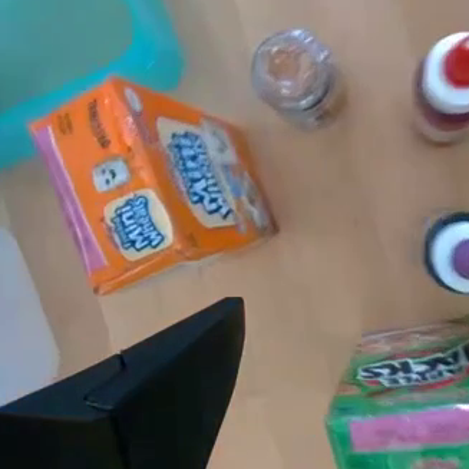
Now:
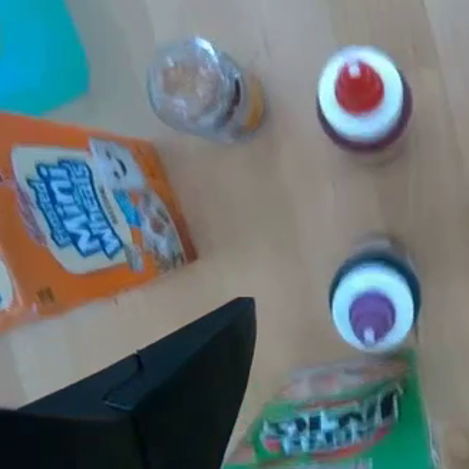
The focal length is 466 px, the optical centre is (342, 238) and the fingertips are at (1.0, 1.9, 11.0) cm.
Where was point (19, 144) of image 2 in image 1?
[161, 115]
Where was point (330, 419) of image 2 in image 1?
[418, 363]
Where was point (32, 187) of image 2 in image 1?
[171, 151]
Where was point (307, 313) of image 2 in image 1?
[376, 283]
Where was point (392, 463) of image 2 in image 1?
out of view
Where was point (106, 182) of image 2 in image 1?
[215, 156]
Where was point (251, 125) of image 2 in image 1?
[333, 110]
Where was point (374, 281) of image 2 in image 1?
out of view
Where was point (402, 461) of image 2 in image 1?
out of view
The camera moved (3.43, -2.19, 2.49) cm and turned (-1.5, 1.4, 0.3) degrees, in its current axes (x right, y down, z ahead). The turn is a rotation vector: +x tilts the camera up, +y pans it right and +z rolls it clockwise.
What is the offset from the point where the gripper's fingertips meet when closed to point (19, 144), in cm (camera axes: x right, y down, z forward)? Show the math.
Match in image 1: (161, 115)
Lens distortion: small
With the camera's turn undone = (161, 115) rotated by (1.5, -1.4, -0.3) degrees = (146, 102)
Disparity in x = 146 − 19 = 127 px
Pixels from centre = 146 − 342 = -196 px
Depth = (focal length × move right − pixels from centre × move ahead) ÷ disparity = (466 × 3.43 − (-196) × 2.49) ÷ 127 = (1598.38 − (-488.04)) ÷ 127 = 2086.42 ÷ 127 = 16.4 cm
Right of the camera ≈ -11.5 cm
Down from the camera ≈ -3.4 cm
From the fingertips = (right, down, depth) − fingertips = (-11.5, -3.4, 16.4) − (1.0, 1.9, 11.0) = (-12.5, -5.3, 5.4) cm
Between the fingers? no
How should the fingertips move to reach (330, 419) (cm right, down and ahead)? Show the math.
Match in image 1: (418, 363)
Lens distortion: small
With the camera's turn undone = (418, 363) rotated by (1.5, -1.4, -0.3) degrees = (407, 349)
Disparity in x = 407 − 330 = 77 px
Pixels from centre = 407 − 342 = 65 px
Depth = (focal length × move right − pixels from centre × move ahead) ÷ disparity = (466 × 3.43 − 65 × 2.49) ÷ 77 = (1598.38 − 161.85) ÷ 77 = 1436.53 ÷ 77 = 18.7 cm
Right of the camera = (x − centre x) × depth ÷ focal length = (330 − 342) × 18.7 ÷ 466 = -0.5 cm
Down from the camera = (y − centre y) × depth ÷ focal length = (419 − 238) × 18.7 ÷ 466 = 7.3 cm
From the fingertips = (right, down, depth) − fingertips = (-0.5, 7.3, 18.7) − (1.0, 1.9, 11.0) = (-1.5, 5.4, 7.7) cm
Between the fingers? no
